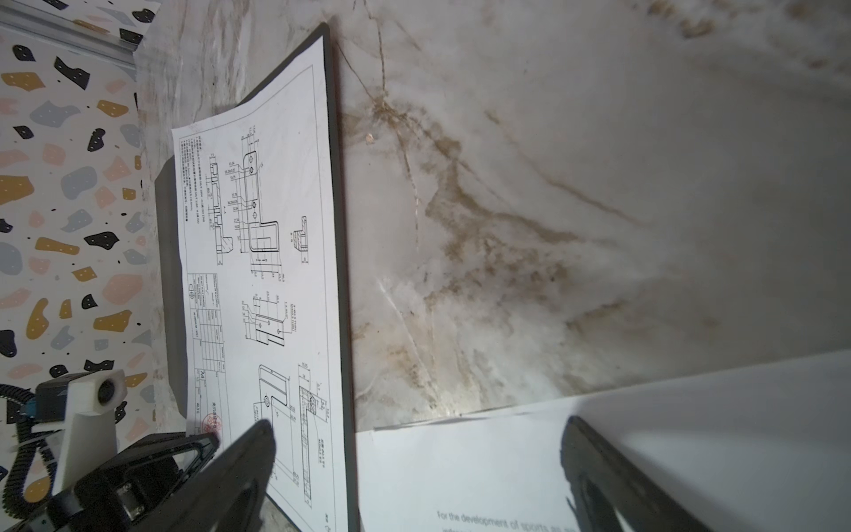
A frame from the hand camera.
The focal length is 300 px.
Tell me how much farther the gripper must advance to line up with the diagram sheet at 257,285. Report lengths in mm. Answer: Approx. 142 mm.
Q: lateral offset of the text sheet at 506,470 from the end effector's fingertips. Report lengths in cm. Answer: That's 3.3 cm to the right.
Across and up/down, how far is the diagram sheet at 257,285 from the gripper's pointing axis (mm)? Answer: It's 126 mm to the left and 33 mm down.
